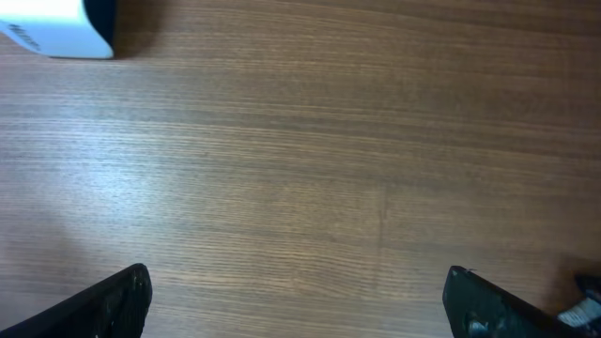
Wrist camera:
Input: camera to pixel x=244, y=122 distance pls
Measure in millimetres.
Output: 292 mm
Input: Estimate, in the real 3D scene, the distance from pixel x=486, y=263 to pixel x=242, y=323. Measure in millimetres.
Output: 226 mm
Input: Estimate how far from the lens pixel x=486, y=263 is. Measure in millimetres.
Output: 271 mm
Input: I'd like the distance from the camera to pixel x=300, y=325. Measure in millimetres.
Output: 271 mm
Input: Give me the depth of pixel x=242, y=323. Measure in millimetres.
Output: 273 mm
